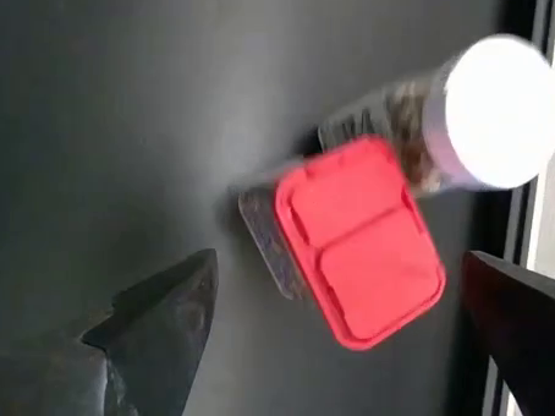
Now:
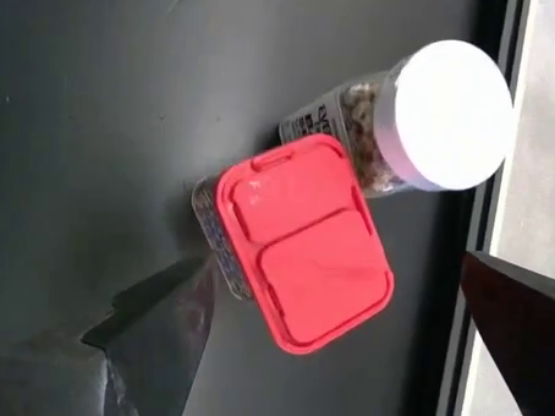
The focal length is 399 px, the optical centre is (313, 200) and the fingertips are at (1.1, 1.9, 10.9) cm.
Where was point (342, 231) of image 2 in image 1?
[394, 231]
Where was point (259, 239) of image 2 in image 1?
[317, 242]
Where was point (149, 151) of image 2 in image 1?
[191, 155]
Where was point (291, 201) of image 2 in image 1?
[345, 204]
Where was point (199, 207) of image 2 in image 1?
[248, 211]
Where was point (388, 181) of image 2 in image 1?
[436, 182]
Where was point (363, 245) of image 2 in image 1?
[415, 243]
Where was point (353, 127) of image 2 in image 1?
[400, 130]
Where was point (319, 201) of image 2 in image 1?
[372, 203]
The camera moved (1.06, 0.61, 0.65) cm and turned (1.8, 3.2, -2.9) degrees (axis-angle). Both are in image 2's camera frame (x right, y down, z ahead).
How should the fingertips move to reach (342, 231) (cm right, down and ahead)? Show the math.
Same point in image 1: (394, 231)
Lens distortion: small
With the camera's turn undone = (394, 231) rotated by (-1.8, -3.2, 2.9) degrees = (369, 247)
Parallax in x = 369 - 342 = 27 px
Pixels from centre = 369 - 313 = 56 px
Depth = (focal length * move right - pixels from centre * move ahead) / parallax = (399 * 1.06 - 56 * 0.65) / 27 = (422.94 - 36.4) / 27 = 386.54 / 27 = 14.3 cm
Right of the camera = (x - centre x) * depth / focal length = (342 - 313) * 14.3 / 399 = 1.0 cm
Down from the camera = (y - centre y) * depth / focal length = (231 - 200) * 14.3 / 399 = 1.1 cm
From the fingertips = (right, down, depth) - fingertips = (1.0, 1.1, 14.3) - (1.1, 1.9, 10.9) = (-0.1, -0.8, 3.4) cm
Would the fingertips close on that exact spot? no
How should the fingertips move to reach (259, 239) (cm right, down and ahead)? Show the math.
Same point in image 1: (317, 242)
Lens distortion: small
With the camera's turn undone = (317, 242) rotated by (-1.8, -3.2, 2.9) degrees = (292, 254)
Parallax in x = 292 - 259 = 33 px
Pixels from centre = 292 - 313 = -21 px
Depth = (focal length * move right - pixels from centre * move ahead) / parallax = (399 * 1.06 - (-21) * 0.65) / 33 = (422.94 - (-13.65)) / 33 = 436.59 / 33 = 13.2 cm
Right of the camera = (x - centre x) * depth / focal length = (259 - 313) * 13.2 / 399 = -1.8 cm
Down from the camera = (y - centre y) * depth / focal length = (239 - 200) * 13.2 / 399 = 1.3 cm
From the fingertips = (right, down, depth) - fingertips = (-1.8, 1.3, 13.2) - (1.1, 1.9, 10.9) = (-2.9, -0.6, 2.3) cm
Would the fingertips close on that exact spot? no
